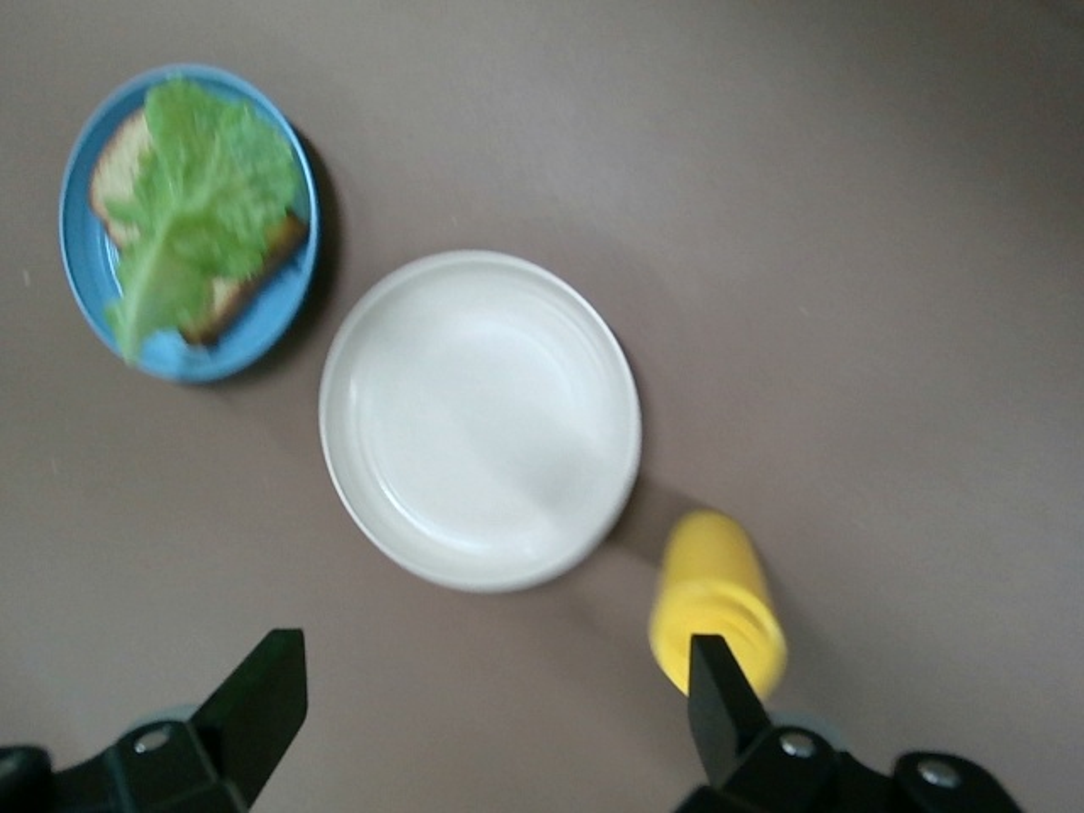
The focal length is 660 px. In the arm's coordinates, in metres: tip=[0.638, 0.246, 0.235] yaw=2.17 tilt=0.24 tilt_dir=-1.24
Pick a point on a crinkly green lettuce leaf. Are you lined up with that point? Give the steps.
Crinkly green lettuce leaf: pixel (221, 178)
Where the gripper would land: (612, 494)
Offset right in the picture ~ -0.238 m
Offset up in the picture ~ 0.190 m
Picture right, in the arm's axes = (cos(yaw), sin(yaw)) = (cos(2.17), sin(2.17)) = (-0.564, 0.826)
Picture up, in the arm's axes = (-sin(yaw), cos(yaw)) = (-0.826, -0.564)
Move = offset right * picture right + offset up * picture up = -0.238 * (-0.564, 0.826) + 0.190 * (-0.826, -0.564) = (-0.023, -0.304) m
Target = tip + move = (0.638, 0.246) + (-0.023, -0.304) = (0.615, -0.058) m
Distance to move = sqrt((-0.023)**2 + (-0.304)**2) = 0.305 m
Lined up (within 0.02 m)? 0.305 >= 0.02, so no
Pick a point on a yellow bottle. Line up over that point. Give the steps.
Yellow bottle: pixel (713, 591)
Where the gripper would land: (612, 494)
Offset right in the picture ~ 0.053 m
Offset up in the picture ~ -0.014 m
Picture right, in the arm's axes = (cos(yaw), sin(yaw)) = (cos(2.17), sin(2.17)) = (-0.564, 0.826)
Picture up, in the arm's axes = (-sin(yaw), cos(yaw)) = (-0.826, -0.564)
Move = offset right * picture right + offset up * picture up = 0.053 * (-0.564, 0.826) + (-0.014) * (-0.826, -0.564) = (-0.018, 0.052) m
Target = tip + move = (0.638, 0.246) + (-0.018, 0.052) = (0.620, 0.298) m
Distance to move = sqrt((-0.018)**2 + 0.052**2) = 0.055 m
Lined up already (within 0.02 m)? 0.055 >= 0.02, so no
